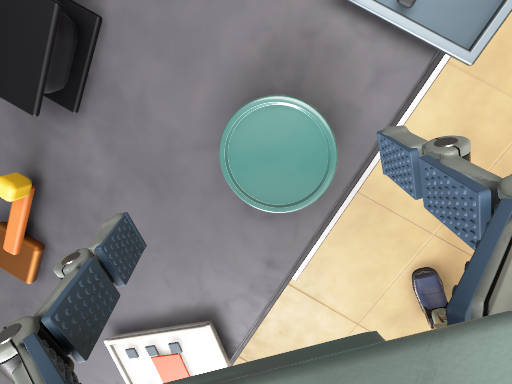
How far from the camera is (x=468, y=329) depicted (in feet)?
0.134

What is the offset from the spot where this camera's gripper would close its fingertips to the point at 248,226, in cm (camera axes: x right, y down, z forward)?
(-0.6, 3.3, 13.1)

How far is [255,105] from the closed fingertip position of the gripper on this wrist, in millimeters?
89

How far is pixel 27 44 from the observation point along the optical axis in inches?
9.37

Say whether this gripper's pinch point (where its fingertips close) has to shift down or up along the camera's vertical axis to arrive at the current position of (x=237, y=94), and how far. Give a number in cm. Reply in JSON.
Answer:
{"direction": "up", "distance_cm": 8.3}

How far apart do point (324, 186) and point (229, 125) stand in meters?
0.087

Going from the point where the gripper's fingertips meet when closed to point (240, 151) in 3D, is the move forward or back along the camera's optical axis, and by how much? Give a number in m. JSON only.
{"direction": "forward", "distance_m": 0.076}

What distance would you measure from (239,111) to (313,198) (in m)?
0.088

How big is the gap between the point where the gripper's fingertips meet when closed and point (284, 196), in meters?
0.083

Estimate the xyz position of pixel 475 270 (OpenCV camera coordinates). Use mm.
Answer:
(49, 17, 69)

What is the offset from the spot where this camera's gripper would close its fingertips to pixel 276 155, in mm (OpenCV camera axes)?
(17, -28, 71)

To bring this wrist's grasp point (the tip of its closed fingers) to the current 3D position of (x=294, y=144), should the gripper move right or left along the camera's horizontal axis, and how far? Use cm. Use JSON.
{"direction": "right", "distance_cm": 3.0}

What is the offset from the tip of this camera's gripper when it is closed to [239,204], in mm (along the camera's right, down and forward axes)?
(-14, 12, 126)

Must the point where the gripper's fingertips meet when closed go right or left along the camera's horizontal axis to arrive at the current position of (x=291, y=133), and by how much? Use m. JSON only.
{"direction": "right", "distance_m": 0.028}

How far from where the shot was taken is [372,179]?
1.027 m

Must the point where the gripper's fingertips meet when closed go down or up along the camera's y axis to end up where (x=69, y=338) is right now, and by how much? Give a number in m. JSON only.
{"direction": "down", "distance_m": 0.052}

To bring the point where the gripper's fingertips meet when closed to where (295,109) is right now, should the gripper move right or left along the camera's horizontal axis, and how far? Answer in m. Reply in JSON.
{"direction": "right", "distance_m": 0.030}

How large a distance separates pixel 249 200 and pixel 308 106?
0.284 ft

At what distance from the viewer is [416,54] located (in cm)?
22.9

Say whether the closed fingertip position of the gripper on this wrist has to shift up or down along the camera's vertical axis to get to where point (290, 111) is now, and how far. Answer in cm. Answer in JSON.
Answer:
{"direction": "up", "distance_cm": 5.9}
